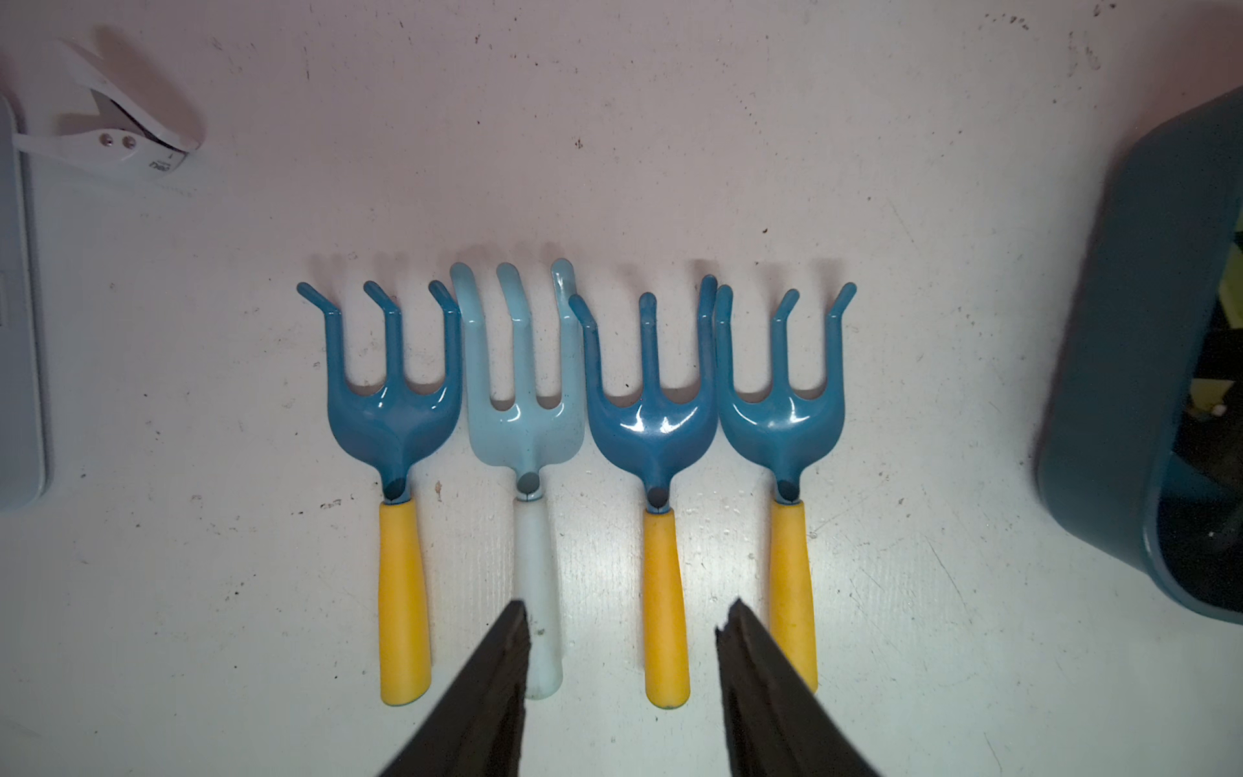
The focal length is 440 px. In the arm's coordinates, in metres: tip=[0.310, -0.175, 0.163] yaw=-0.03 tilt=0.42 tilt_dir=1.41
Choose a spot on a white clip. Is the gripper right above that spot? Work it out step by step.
White clip: pixel (127, 155)
Spot straight below the gripper: (607, 463)
Error right in the picture ≈ -0.223 m
Error up in the picture ≈ 0.145 m
Picture right, in the arm's axes = (cos(yaw), sin(yaw)) = (cos(-0.03), sin(-0.03)) = (1.000, -0.030)
Picture up, in the arm's axes = (-sin(yaw), cos(yaw)) = (0.030, 1.000)
Move = error right × picture right + error up × picture up = -0.223 × (1.000, -0.030) + 0.145 × (0.030, 1.000) = (-0.219, 0.152) m
Goal = tip + move = (0.310, -0.175) + (-0.219, 0.152) = (0.091, -0.023) m
Distance to move = √((-0.219)² + 0.152²) = 0.267 m
Lined up (within 0.02 m)? 0.267 ≥ 0.02, so no
